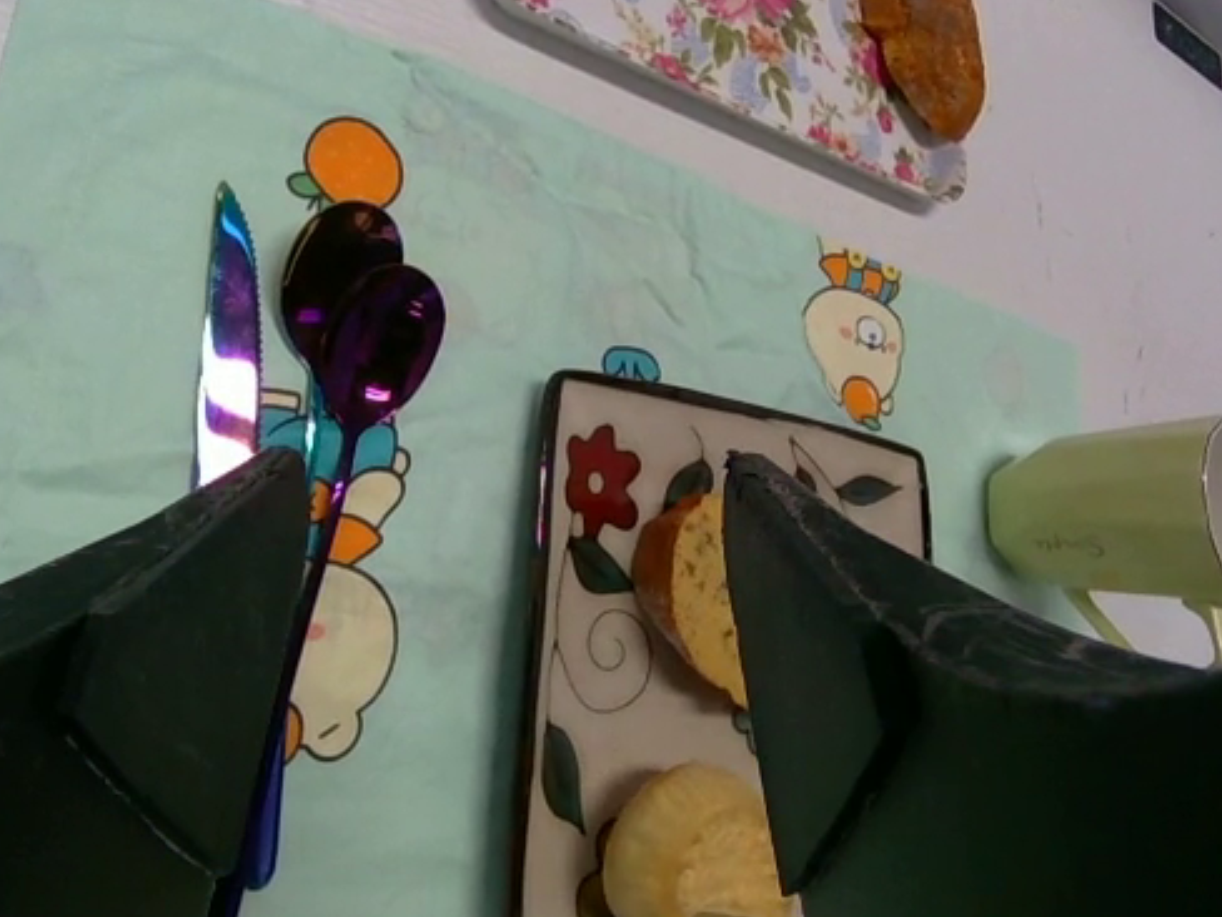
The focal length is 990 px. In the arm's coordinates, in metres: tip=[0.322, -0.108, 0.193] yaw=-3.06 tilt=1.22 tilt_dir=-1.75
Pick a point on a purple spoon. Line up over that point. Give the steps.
Purple spoon: at (384, 326)
Going straight down, the gripper lands at: (189, 542)
Gap right in the picture ≈ 0.047 m
Gap up in the picture ≈ 0.067 m
Picture right, in the arm's axes = (cos(yaw), sin(yaw)) = (cos(-3.06), sin(-3.06)) = (-0.997, -0.082)
Picture up, in the arm's axes = (-sin(yaw), cos(yaw)) = (0.082, -0.997)
Move = gap right · picture right + gap up · picture up = 0.047 · (-0.997, -0.082) + 0.067 · (0.082, -0.997) = (-0.041, -0.071) m
New position = tip + move = (0.322, -0.108) + (-0.041, -0.071) = (0.281, -0.179) m
Distance to move = √((-0.041)² + (-0.071)²) = 0.082 m
Lined up already (within 0.02 m)? 0.082 ≥ 0.02, so no
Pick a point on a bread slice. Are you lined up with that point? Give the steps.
Bread slice: at (920, 13)
Going straight down, the gripper lands at: (189, 542)
Gap right in the picture ≈ 0.327 m
Gap up in the picture ≈ 0.277 m
Picture right, in the arm's axes = (cos(yaw), sin(yaw)) = (cos(-3.06), sin(-3.06)) = (-0.997, -0.082)
Picture up, in the arm's axes = (-sin(yaw), cos(yaw)) = (0.082, -0.997)
Move = gap right · picture right + gap up · picture up = 0.327 · (-0.997, -0.082) + 0.277 · (0.082, -0.997) = (-0.303, -0.303) m
New position = tip + move = (0.322, -0.108) + (-0.303, -0.303) = (0.019, -0.411) m
Distance to move = √((-0.303)² + (-0.303)²) = 0.429 m
Lined up (within 0.02 m)? 0.429 ≥ 0.02, so no
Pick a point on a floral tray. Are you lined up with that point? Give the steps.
Floral tray: at (724, 1)
Going straight down, the gripper lands at: (189, 542)
Gap right in the picture ≈ 0.212 m
Gap up in the picture ≈ 0.255 m
Picture right, in the arm's axes = (cos(yaw), sin(yaw)) = (cos(-3.06), sin(-3.06)) = (-0.997, -0.082)
Picture up, in the arm's axes = (-sin(yaw), cos(yaw)) = (0.082, -0.997)
Move = gap right · picture right + gap up · picture up = 0.212 · (-0.997, -0.082) + 0.255 · (0.082, -0.997) = (-0.190, -0.272) m
New position = tip + move = (0.322, -0.108) + (-0.190, -0.272) = (0.132, -0.380) m
Distance to move = √((-0.190)² + (-0.272)²) = 0.332 m
Lined up (within 0.02 m)? 0.332 ≥ 0.02, so no
